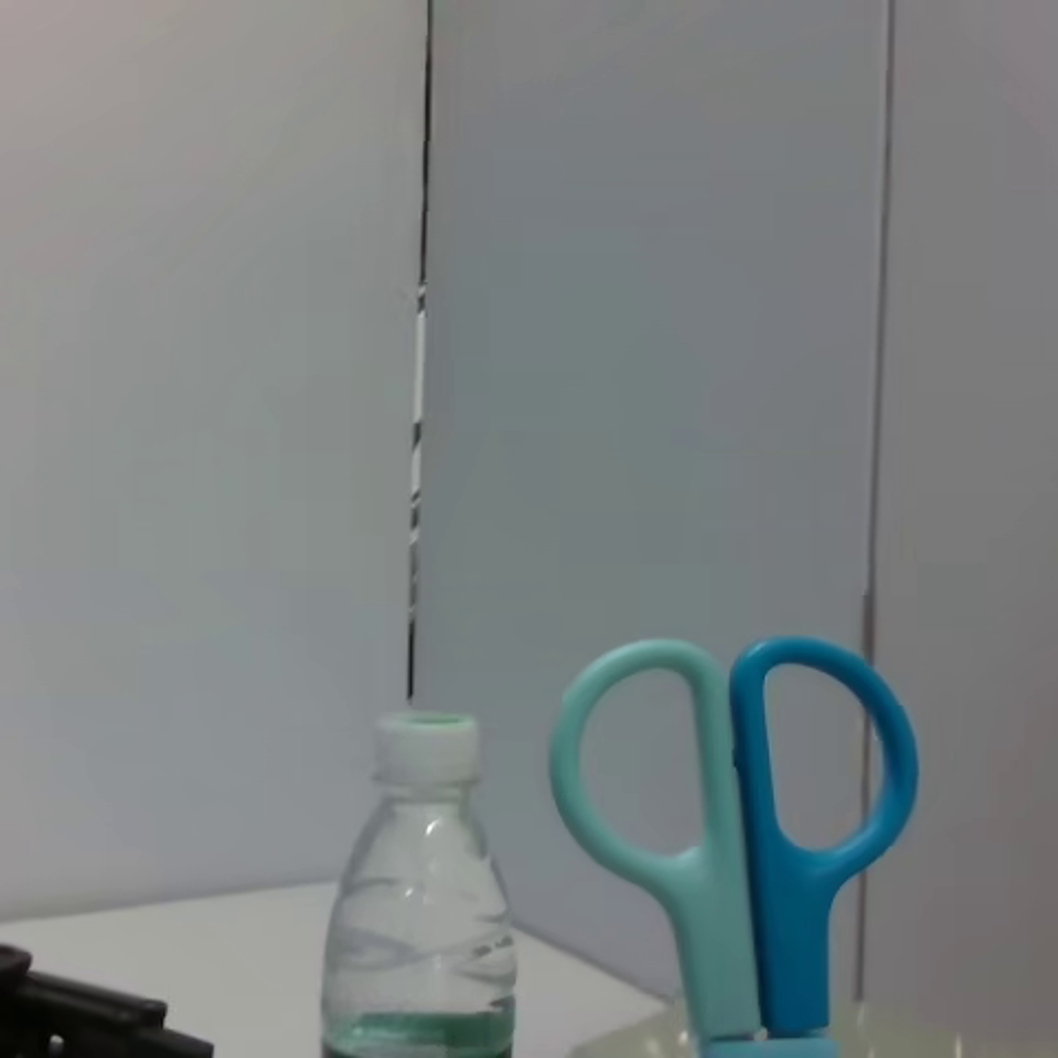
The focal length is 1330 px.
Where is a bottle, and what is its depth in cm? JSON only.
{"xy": [422, 929], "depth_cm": 39.5}
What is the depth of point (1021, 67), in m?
0.516
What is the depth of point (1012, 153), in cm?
51.9
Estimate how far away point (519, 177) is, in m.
0.806
